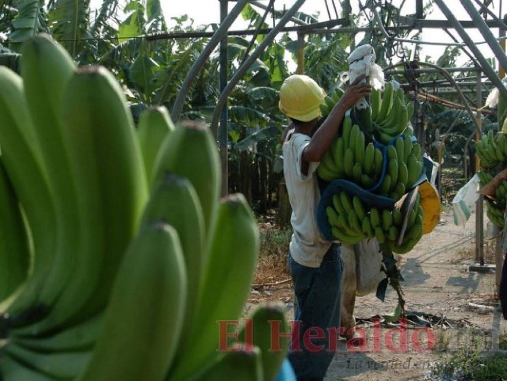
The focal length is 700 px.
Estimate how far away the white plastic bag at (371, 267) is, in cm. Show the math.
Edge pixels: (366, 239), (369, 294)
Physical size ≈ 37.1 cm
Apparent size = √((369 - 366)² + (294 - 239)²) = 55 px
Distance from the camera = focal length · physical size / apparent size = 700 · 37.1 / 55 = 472.2 cm
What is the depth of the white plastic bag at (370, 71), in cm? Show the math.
Edge pixels: (351, 52), (367, 105)
Physical size ≈ 29.5 cm
Apparent size = √((367 - 351)² + (105 - 52)²) = 55 px
Distance from the camera = focal length · physical size / apparent size = 700 · 29.5 / 55 = 375.5 cm
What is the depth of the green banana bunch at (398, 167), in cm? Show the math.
Edge pixels: (407, 135), (397, 199)
Physical size ≈ 34.3 cm
Apparent size = √((407 - 397)² + (199 - 135)²) = 65 px
Distance from the camera = focal length · physical size / apparent size = 700 · 34.3 / 65 = 369.4 cm
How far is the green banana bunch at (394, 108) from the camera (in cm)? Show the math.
Edge pixels: (387, 81), (387, 144)
Physical size ≈ 34.9 cm
Apparent size = 144 - 81 = 63 px
Distance from the camera = focal length · physical size / apparent size = 700 · 34.9 / 63 = 387.8 cm
